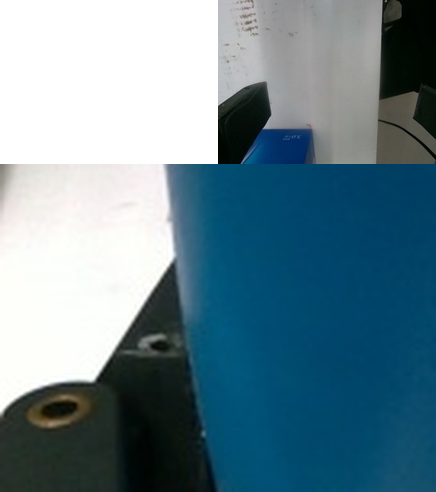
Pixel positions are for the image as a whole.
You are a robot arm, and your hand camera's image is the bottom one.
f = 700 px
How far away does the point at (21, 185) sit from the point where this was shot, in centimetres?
36.7 cm
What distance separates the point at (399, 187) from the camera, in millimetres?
43 mm
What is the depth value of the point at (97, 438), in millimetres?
73 mm
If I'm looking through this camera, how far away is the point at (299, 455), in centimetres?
6.2 cm
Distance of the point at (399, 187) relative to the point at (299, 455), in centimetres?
2.8 cm
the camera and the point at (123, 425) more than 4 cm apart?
yes
